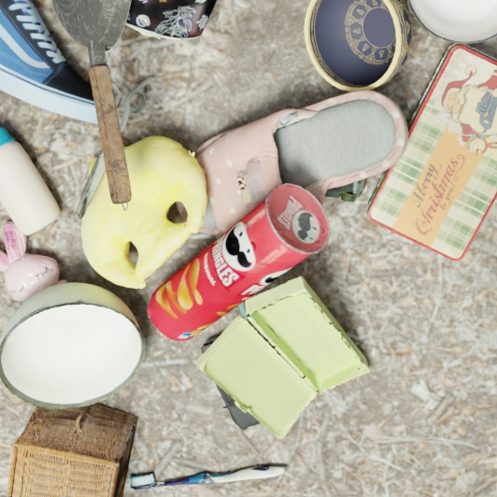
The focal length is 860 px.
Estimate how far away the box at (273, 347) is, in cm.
88.8
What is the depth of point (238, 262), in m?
0.828
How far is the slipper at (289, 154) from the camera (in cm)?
86.5
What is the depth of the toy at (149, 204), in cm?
90.3
